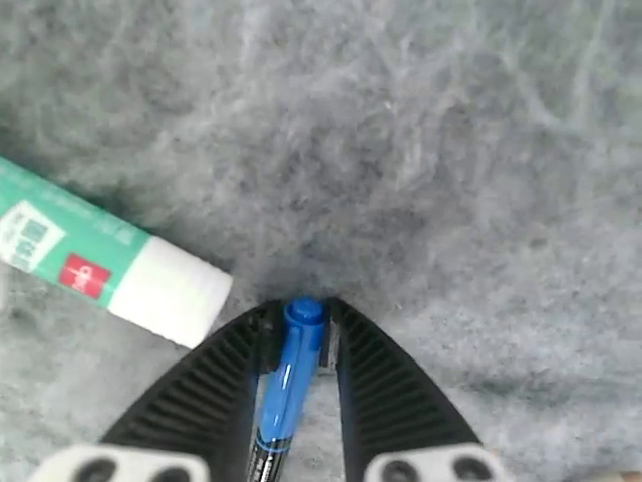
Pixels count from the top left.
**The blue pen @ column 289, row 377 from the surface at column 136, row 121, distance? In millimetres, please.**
70 mm

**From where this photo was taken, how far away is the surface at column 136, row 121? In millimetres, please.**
101 mm

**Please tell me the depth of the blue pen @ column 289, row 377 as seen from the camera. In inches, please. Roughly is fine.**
5 in

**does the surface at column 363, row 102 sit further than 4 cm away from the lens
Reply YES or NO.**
YES

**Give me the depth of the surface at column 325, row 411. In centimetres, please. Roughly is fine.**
13 cm

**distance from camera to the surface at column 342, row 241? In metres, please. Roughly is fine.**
0.11 m

